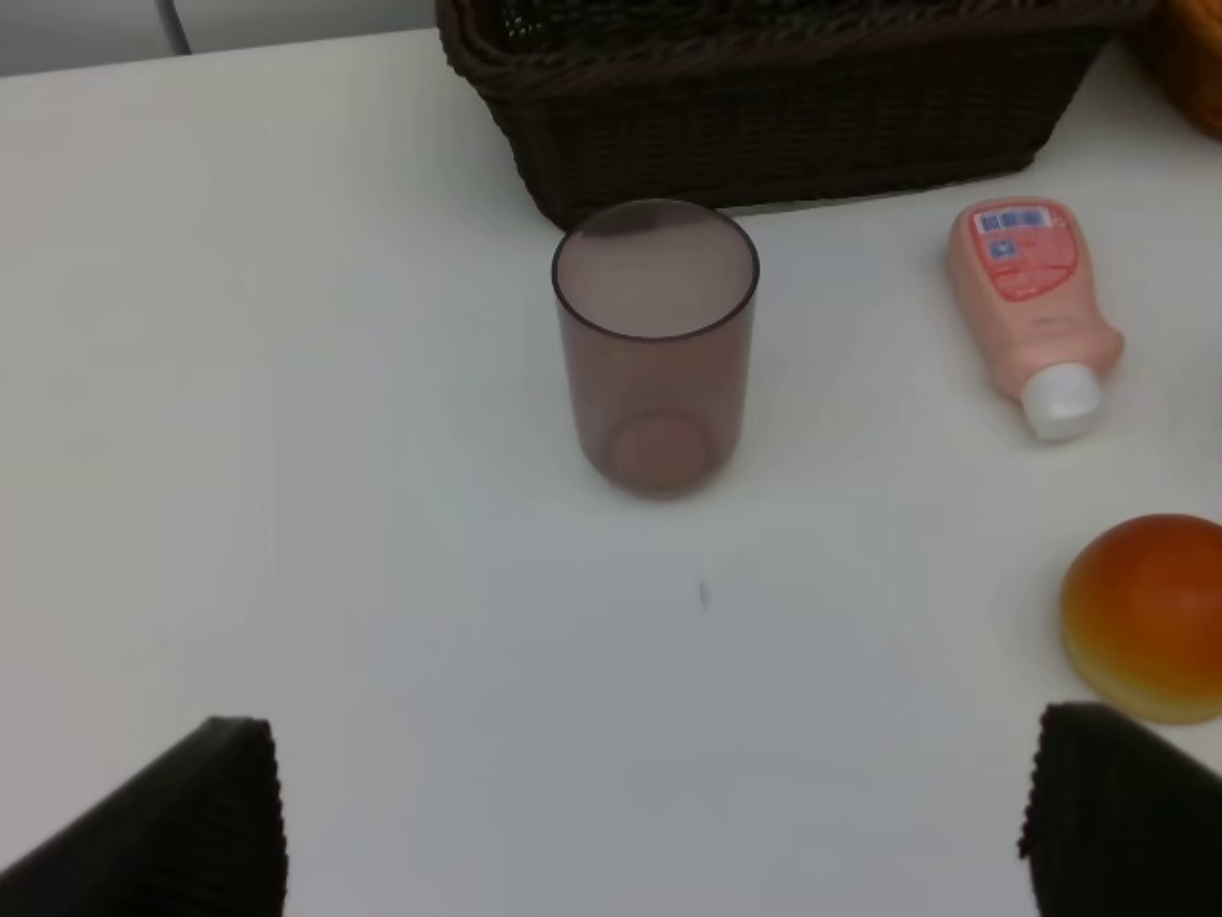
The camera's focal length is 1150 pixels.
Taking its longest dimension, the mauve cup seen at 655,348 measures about 107 millimeters.
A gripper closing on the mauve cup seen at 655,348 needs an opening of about 62 millimeters.
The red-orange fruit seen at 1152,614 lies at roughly 350 millimeters from the camera.
